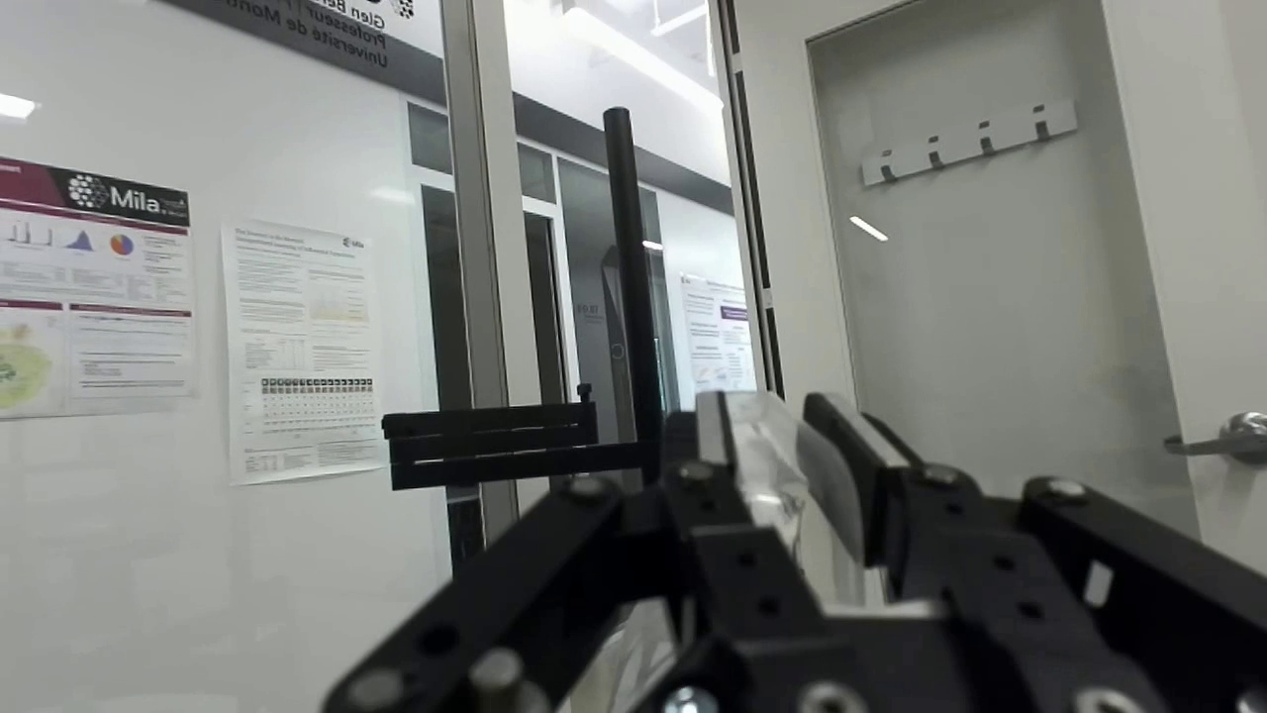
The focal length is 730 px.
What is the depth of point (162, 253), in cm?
212.9
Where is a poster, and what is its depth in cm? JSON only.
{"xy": [305, 412], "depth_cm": 244.2}
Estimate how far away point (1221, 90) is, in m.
1.486
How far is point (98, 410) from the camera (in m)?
1.946
